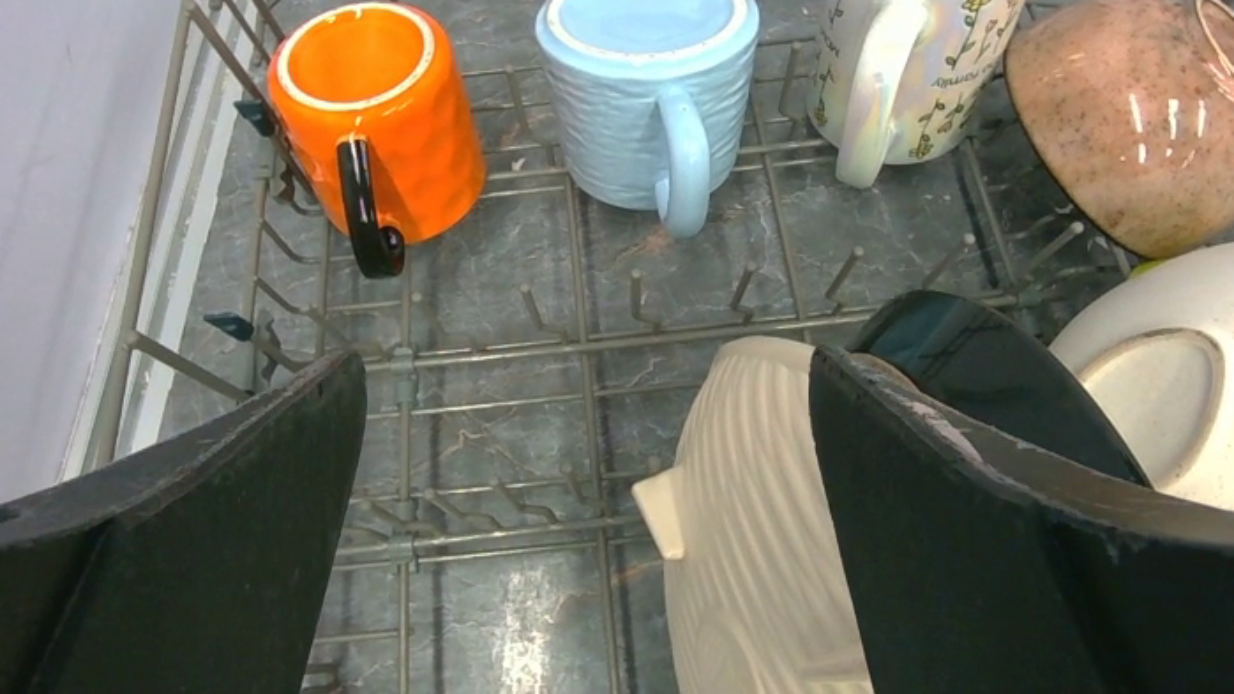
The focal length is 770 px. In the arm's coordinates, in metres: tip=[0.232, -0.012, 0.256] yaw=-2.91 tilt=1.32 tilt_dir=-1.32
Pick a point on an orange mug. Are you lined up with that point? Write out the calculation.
Orange mug: pixel (366, 80)
Spot straight below the gripper: (618, 521)
Error right in the picture ~ -0.109 m
Error up in the picture ~ 0.180 m
Picture right, in the arm's axes = (cos(yaw), sin(yaw)) = (cos(-2.91), sin(-2.91)) = (-0.973, -0.230)
Picture up, in the arm's axes = (-sin(yaw), cos(yaw)) = (0.230, -0.973)
Move = error right * picture right + error up * picture up = -0.109 * (-0.973, -0.230) + 0.180 * (0.230, -0.973) = (0.147, -0.150) m
New position = tip + move = (0.232, -0.012) + (0.147, -0.150) = (0.379, -0.162) m
Length of the move = sqrt(0.147**2 + (-0.150)**2) = 0.210 m
Lined up (within 0.02 m)? 0.210 >= 0.02, so no
